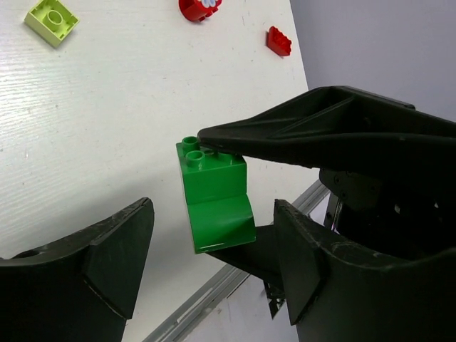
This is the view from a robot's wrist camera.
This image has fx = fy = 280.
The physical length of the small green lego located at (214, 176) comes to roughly 5.0 centimetres.
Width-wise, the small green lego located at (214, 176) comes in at 3.1 centimetres.
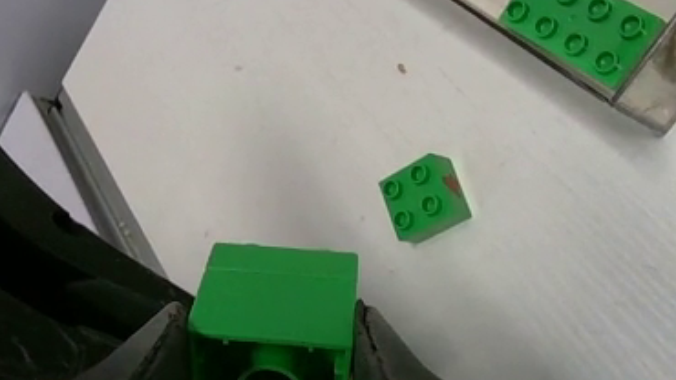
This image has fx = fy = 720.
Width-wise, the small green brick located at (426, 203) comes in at 3.5 centimetres.
